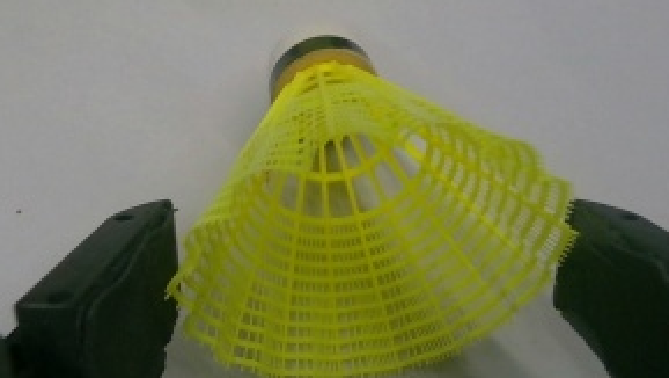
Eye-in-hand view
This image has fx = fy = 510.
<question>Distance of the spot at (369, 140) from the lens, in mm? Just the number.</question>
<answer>127</answer>
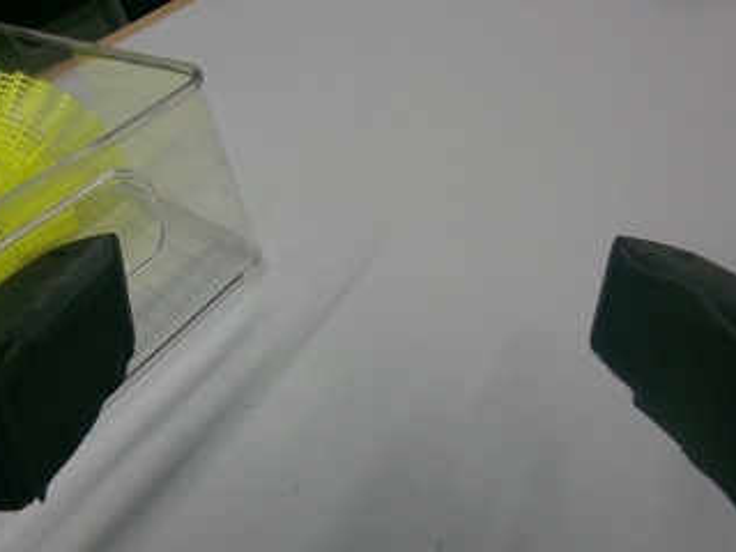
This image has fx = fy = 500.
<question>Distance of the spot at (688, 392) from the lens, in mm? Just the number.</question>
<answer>75</answer>
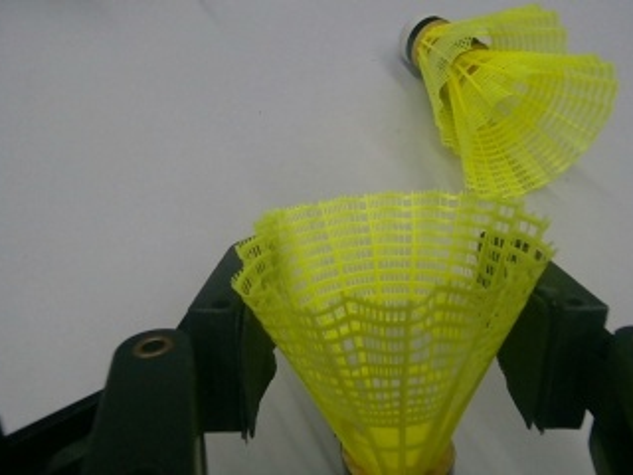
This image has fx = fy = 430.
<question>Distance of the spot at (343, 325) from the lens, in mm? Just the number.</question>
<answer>71</answer>
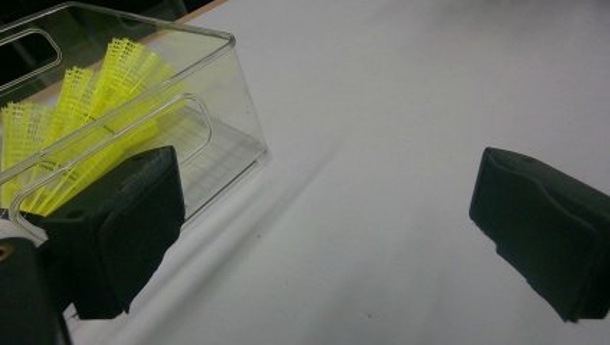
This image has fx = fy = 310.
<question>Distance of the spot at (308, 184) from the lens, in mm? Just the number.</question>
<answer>187</answer>
